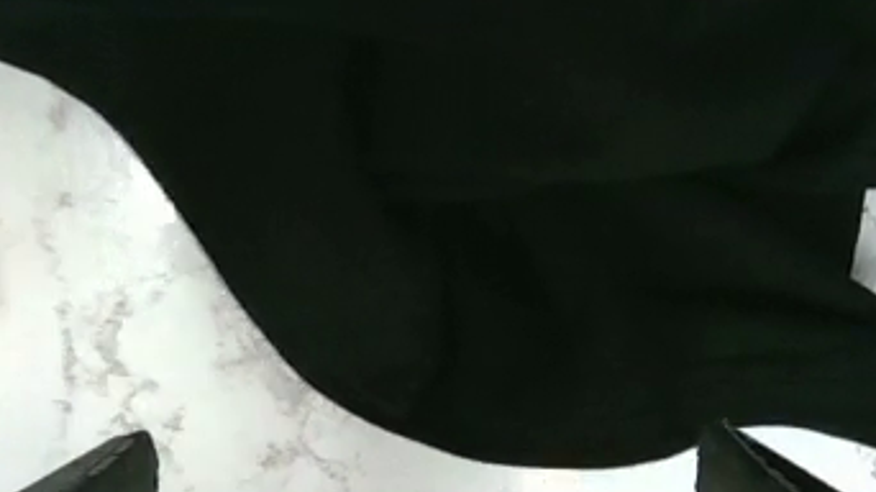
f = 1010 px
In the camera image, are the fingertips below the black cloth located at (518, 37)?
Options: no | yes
yes
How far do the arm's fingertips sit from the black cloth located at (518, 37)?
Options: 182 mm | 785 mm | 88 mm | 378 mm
88 mm
